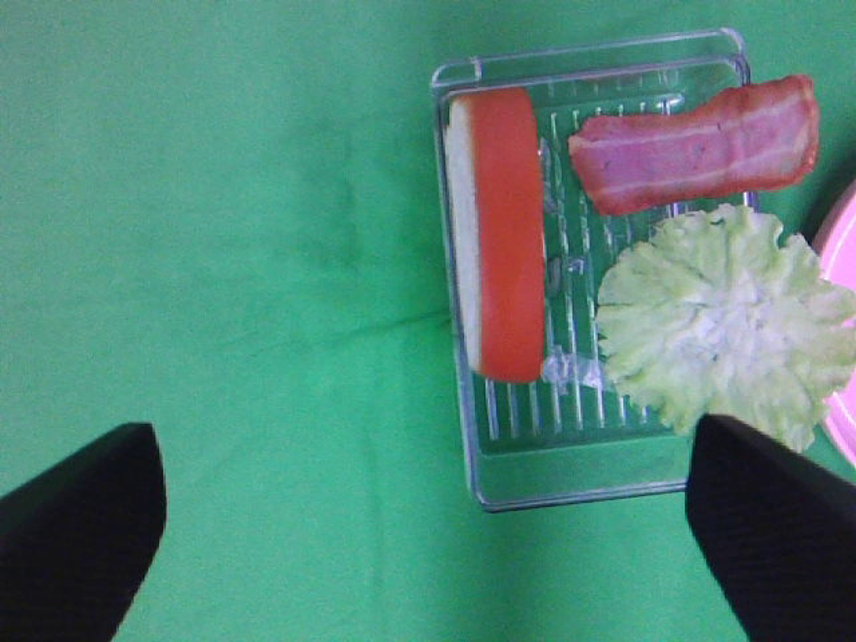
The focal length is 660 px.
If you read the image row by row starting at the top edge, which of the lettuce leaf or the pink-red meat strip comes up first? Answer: The pink-red meat strip
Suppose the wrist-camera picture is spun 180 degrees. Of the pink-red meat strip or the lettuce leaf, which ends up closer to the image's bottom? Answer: The pink-red meat strip
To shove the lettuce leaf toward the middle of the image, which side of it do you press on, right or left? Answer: Right
